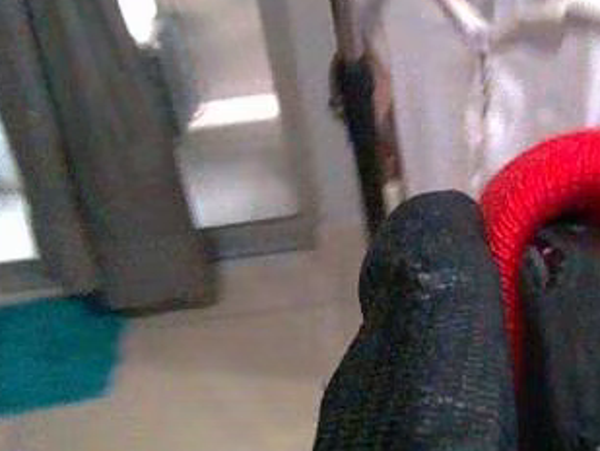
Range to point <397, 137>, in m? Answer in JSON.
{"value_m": 0.731}

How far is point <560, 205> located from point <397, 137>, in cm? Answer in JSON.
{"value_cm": 66.1}

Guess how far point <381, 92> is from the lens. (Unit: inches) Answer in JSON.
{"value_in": 28.4}

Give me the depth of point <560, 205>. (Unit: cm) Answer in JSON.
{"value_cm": 7.7}

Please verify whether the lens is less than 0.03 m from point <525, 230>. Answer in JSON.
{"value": false}

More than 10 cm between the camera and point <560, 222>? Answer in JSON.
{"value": false}

